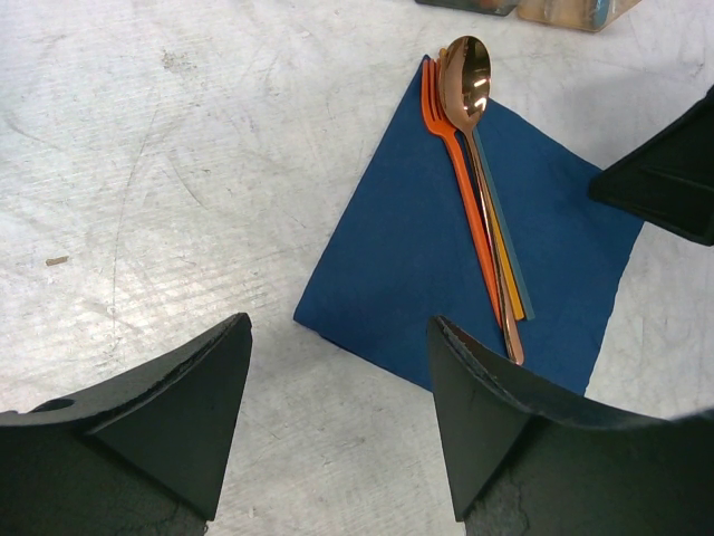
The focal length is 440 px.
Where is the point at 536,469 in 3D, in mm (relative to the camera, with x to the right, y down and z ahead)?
(25, 27, 61)

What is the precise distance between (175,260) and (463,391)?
0.631 ft

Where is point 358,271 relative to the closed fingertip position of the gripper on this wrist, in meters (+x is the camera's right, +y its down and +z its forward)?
(0.007, -0.018, 0.117)

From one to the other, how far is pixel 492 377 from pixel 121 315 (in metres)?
0.210

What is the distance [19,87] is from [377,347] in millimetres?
243

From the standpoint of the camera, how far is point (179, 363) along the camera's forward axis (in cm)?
9.8

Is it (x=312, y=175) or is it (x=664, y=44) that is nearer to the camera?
(x=312, y=175)

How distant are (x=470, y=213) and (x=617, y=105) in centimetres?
16.2

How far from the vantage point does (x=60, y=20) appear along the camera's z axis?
0.241 meters

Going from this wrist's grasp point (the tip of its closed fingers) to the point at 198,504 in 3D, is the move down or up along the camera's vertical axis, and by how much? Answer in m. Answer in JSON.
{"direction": "down", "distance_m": 0.036}

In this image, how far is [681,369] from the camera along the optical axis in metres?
0.320

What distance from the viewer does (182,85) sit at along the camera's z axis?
25.4 centimetres

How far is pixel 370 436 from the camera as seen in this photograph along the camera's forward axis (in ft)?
0.850

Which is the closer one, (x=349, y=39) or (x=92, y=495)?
(x=92, y=495)

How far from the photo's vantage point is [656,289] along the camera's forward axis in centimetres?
32.2

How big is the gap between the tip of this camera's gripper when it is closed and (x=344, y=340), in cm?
11.2

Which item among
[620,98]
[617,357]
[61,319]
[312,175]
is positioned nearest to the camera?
[61,319]

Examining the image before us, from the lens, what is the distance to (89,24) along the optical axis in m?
0.245

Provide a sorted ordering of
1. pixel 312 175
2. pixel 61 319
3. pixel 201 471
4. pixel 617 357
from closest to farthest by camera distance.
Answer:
pixel 201 471
pixel 61 319
pixel 312 175
pixel 617 357

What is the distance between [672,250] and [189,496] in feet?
1.212

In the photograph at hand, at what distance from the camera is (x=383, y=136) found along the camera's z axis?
0.919 feet

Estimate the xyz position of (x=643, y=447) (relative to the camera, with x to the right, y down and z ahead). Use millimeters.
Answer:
(28, 17, 43)

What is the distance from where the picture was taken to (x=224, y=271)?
24.9 cm

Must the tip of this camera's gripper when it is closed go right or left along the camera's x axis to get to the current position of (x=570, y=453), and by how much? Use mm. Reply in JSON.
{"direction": "right", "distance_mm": 30}

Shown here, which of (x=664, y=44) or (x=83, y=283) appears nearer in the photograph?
(x=83, y=283)

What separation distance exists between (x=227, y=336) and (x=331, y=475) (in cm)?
16.5

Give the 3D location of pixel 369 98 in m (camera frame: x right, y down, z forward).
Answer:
(0.010, -0.112, 0.282)
